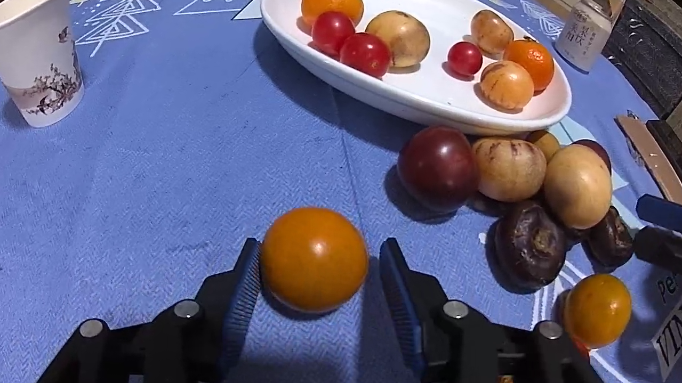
Measured in 3D, the distance from the orange tomato seen at (313, 257) to the blue-clothed desk seen at (112, 189) is 0.11 meters.
The orange tomato seen at (313, 257) is approximately 0.04 meters in width.
From the lens, the white oval dish seen at (432, 106) is about 0.15 meters away.
